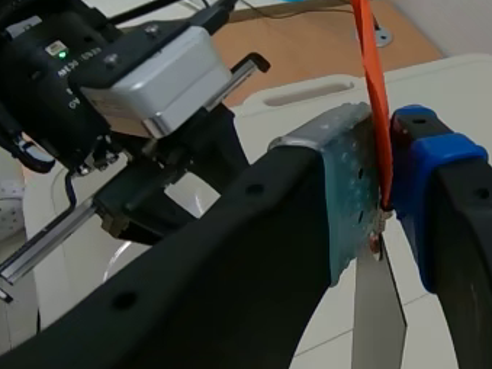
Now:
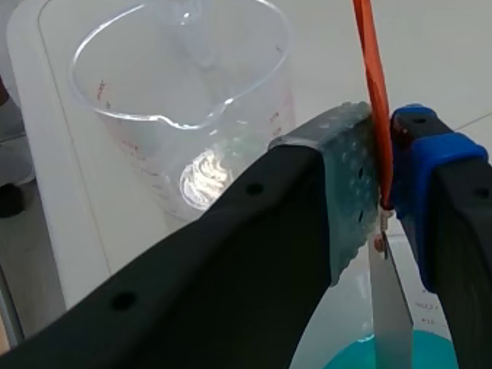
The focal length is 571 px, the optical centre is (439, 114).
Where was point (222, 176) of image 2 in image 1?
hidden
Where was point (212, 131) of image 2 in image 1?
hidden
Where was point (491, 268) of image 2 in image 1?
on the gripper
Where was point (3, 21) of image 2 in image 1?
out of view
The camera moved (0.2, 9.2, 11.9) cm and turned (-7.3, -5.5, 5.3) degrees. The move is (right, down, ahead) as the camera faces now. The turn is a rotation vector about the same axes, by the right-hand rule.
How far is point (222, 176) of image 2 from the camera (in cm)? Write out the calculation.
In image 1: hidden, so can't triangulate
Estimated depth ~ 27.1 cm
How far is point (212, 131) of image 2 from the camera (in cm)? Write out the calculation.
In image 1: hidden, so can't triangulate
Estimated depth ~ 24.7 cm
